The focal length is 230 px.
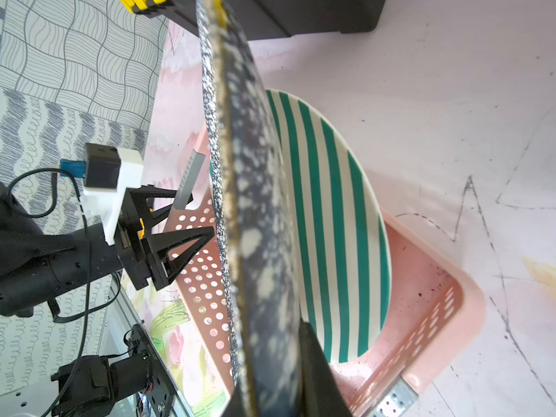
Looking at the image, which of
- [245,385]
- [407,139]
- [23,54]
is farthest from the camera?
[23,54]

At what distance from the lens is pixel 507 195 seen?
0.17 meters

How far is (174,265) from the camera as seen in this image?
0.953 ft

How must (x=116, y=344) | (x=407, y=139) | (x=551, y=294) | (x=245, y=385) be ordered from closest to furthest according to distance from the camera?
(x=245, y=385) → (x=551, y=294) → (x=407, y=139) → (x=116, y=344)

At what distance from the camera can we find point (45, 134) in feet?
1.66

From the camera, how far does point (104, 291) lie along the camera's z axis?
0.69m

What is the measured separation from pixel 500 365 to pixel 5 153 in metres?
0.80

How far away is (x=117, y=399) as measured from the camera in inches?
17.24

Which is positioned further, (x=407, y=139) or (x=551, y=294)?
(x=407, y=139)

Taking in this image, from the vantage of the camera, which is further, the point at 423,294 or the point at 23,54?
the point at 23,54

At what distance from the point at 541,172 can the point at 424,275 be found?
0.10m

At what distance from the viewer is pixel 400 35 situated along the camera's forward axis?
22.1 cm

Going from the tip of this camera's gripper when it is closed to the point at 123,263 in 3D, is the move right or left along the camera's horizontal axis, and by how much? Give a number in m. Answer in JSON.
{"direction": "left", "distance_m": 0.163}

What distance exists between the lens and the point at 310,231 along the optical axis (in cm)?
19.8

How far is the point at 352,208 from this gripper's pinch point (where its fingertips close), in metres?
0.09

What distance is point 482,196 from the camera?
17.7cm

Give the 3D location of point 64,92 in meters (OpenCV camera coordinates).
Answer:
(-0.463, -0.236, 0.509)

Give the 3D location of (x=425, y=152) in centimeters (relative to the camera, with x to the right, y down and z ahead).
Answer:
(13.0, -4.6, 20.3)

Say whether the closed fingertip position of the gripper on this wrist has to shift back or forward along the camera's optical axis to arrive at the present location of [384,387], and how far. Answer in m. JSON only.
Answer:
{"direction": "forward", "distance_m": 0.055}

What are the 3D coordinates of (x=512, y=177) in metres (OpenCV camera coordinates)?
(0.171, -0.021, 0.166)

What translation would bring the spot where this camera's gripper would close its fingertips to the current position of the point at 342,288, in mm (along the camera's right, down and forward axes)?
(50, 11, 92)

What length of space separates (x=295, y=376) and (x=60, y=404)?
527mm

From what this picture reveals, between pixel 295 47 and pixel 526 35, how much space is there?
226 millimetres

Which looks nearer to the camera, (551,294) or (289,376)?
(289,376)

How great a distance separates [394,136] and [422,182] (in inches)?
1.93

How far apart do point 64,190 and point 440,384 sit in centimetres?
75.2

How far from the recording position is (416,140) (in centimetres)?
20.8
